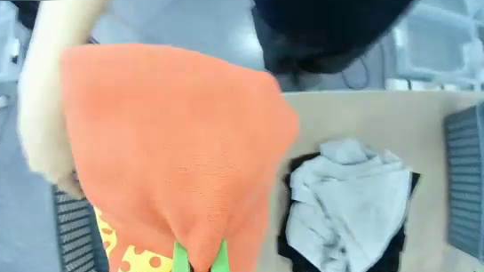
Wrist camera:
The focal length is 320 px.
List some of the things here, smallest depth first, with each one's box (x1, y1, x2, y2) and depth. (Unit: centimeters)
1. dark gray plastic basket: [445, 103, 484, 260], 45.8 cm
2. clear plastic bin: [393, 6, 482, 84], 131.5 cm

